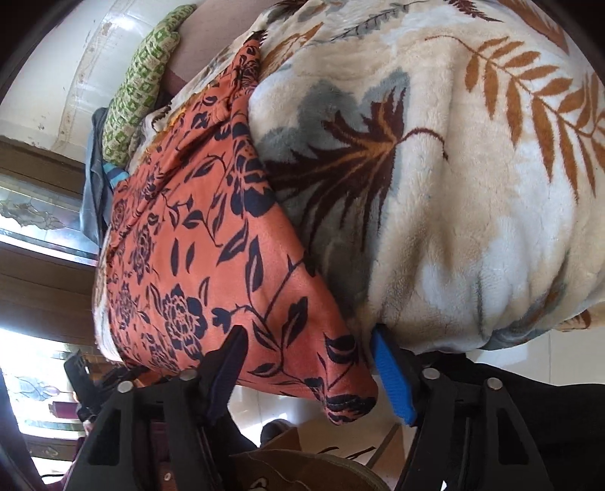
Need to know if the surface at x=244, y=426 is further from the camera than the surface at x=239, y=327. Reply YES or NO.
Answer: YES
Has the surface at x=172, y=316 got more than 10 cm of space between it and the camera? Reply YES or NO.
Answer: YES
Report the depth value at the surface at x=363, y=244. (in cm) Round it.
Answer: 11 cm
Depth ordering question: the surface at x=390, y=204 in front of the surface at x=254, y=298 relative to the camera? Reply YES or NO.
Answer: YES
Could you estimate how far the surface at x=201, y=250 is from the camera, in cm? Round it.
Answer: 16 cm
